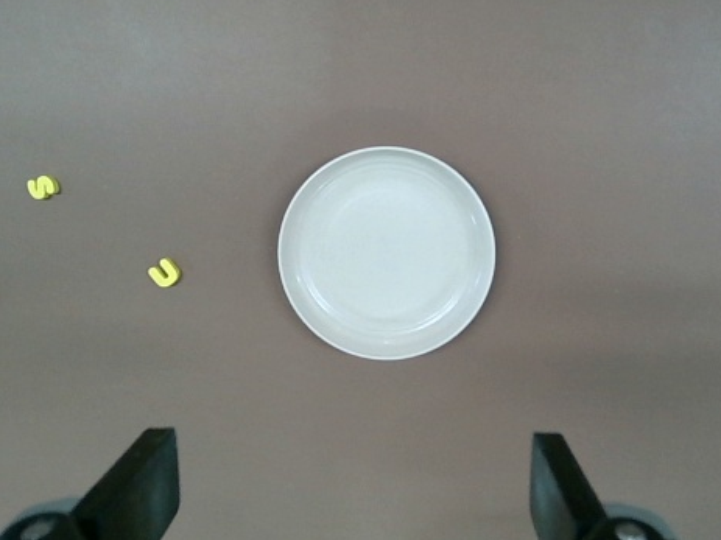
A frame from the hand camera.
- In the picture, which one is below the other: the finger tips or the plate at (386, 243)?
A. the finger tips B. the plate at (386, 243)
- A
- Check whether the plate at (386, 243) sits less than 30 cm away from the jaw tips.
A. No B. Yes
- A
